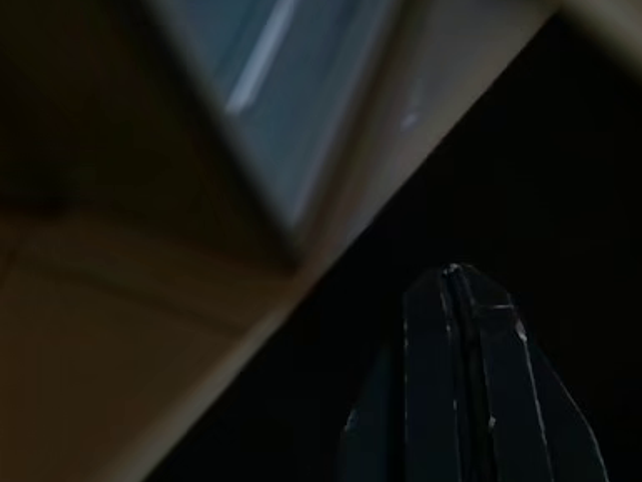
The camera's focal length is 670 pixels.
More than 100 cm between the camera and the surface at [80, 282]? no
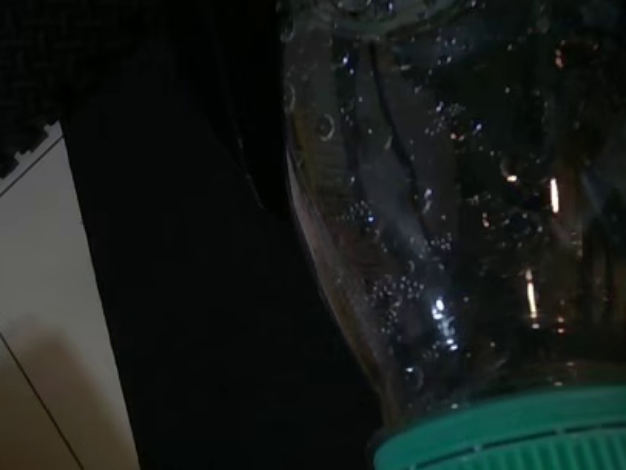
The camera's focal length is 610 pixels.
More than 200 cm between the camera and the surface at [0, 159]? no
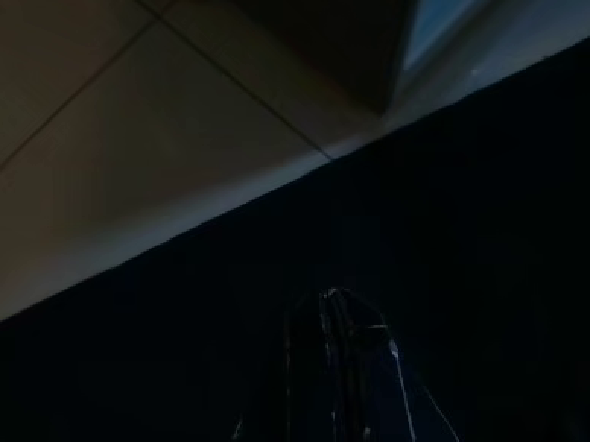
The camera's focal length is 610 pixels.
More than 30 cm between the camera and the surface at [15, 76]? yes
